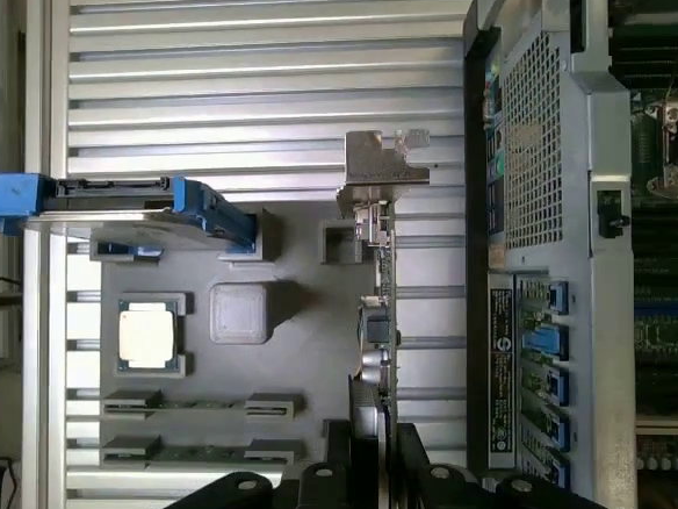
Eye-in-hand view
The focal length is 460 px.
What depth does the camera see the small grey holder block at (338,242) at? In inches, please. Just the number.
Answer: 13.1
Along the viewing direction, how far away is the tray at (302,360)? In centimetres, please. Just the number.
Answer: 35.3
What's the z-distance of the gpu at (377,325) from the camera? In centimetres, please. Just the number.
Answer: 13.5
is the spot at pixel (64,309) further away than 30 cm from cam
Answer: yes
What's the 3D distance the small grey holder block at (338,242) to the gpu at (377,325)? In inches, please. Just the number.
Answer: 7.8
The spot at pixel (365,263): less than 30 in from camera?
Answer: yes
